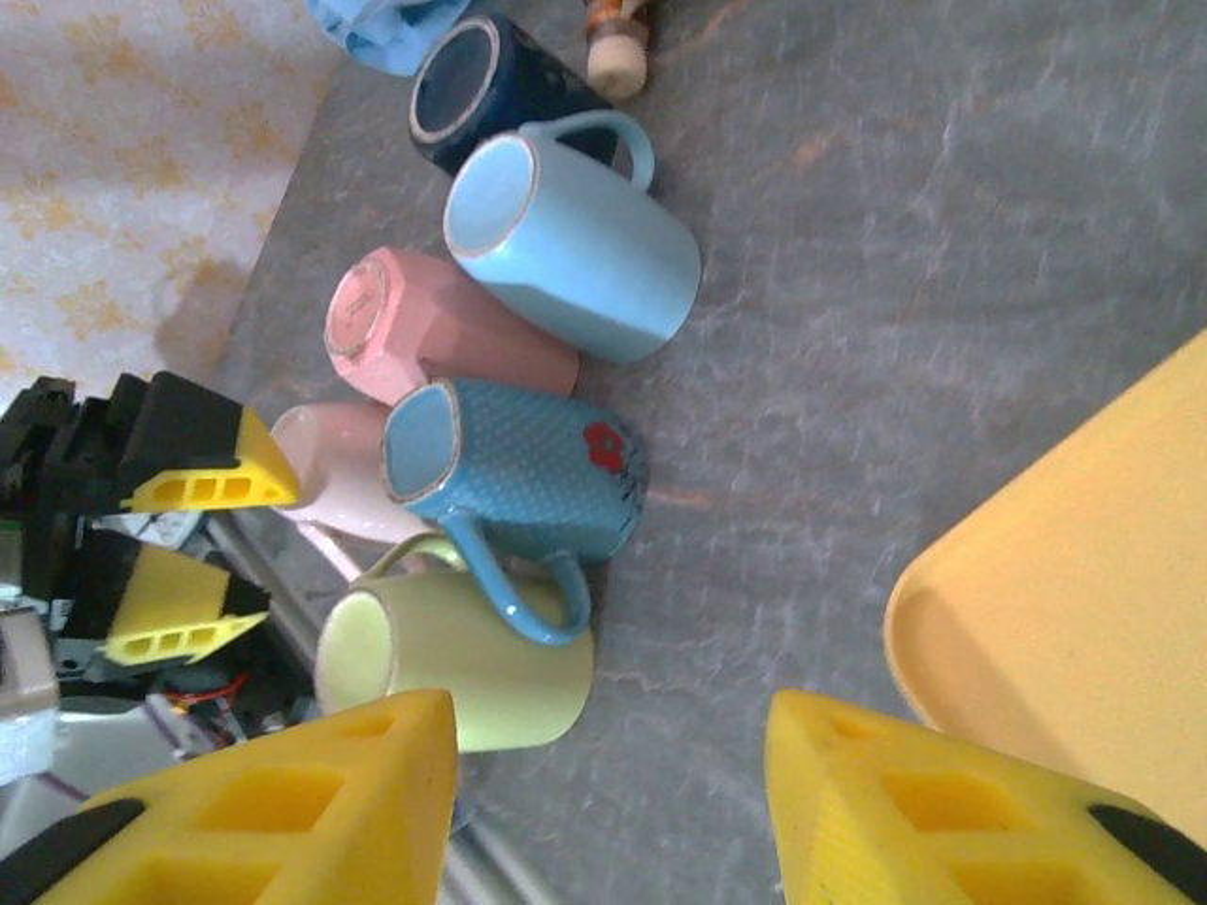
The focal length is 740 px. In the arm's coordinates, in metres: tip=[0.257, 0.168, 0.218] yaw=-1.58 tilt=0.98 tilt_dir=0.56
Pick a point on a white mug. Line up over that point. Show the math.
White mug: pixel (329, 442)
Going straight down, the gripper lands at: (992, 701)
Gap right in the image ≈ -0.256 m
Gap up in the image ≈ 0.119 m
Image right, in the arm's axes = (cos(yaw), sin(yaw)) = (cos(-1.58), sin(-1.58)) = (-0.009, -1.000)
Image up, in the arm's axes = (-sin(yaw), cos(yaw)) = (1.000, -0.009)
Move = gap right · image right + gap up · image up = -0.256 · (-0.009, -1.000) + 0.119 · (1.000, -0.009) = (0.121, 0.255) m
Goal = tip + move = (0.257, 0.168) + (0.121, 0.255) = (0.378, 0.423) m
Length of the move = √(0.121² + 0.255²) = 0.282 m
Lined up already (within 0.02 m)? 0.282 ≥ 0.02, so no
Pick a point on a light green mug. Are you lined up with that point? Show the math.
Light green mug: pixel (404, 632)
Going straight down, the gripper lands at: (992, 701)
Gap right in the image ≈ -0.185 m
Gap up in the image ≈ 0.025 m
Image right, in the arm's axes = (cos(yaw), sin(yaw)) = (cos(-1.58), sin(-1.58)) = (-0.009, -1.000)
Image up, in the arm's axes = (-sin(yaw), cos(yaw)) = (1.000, -0.009)
Move = gap right · image right + gap up · image up = -0.185 · (-0.009, -1.000) + 0.025 · (1.000, -0.009) = (0.027, 0.185) m
Goal = tip + move = (0.257, 0.168) + (0.027, 0.185) = (0.284, 0.353) m
Length of the move = √(0.027² + 0.185²) = 0.187 m
Lined up (within 0.02 m)? 0.187 ≥ 0.02, so no
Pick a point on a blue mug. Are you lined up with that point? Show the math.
Blue mug: pixel (487, 80)
Going straight down, the gripper lands at: (992, 701)
Gap right in the image ≈ -0.165 m
Gap up in the image ≈ 0.290 m
Image right, in the arm's axes = (cos(yaw), sin(yaw)) = (cos(-1.58), sin(-1.58)) = (-0.009, -1.000)
Image up, in the arm's axes = (-sin(yaw), cos(yaw)) = (1.000, -0.009)
Move = gap right · image right + gap up · image up = -0.165 · (-0.009, -1.000) + 0.290 · (1.000, -0.009) = (0.291, 0.162) m
Goal = tip + move = (0.257, 0.168) + (0.291, 0.162) = (0.548, 0.330) m
Length of the move = √(0.291² + 0.162²) = 0.333 m
Lined up (within 0.02 m)? 0.333 ≥ 0.02, so no
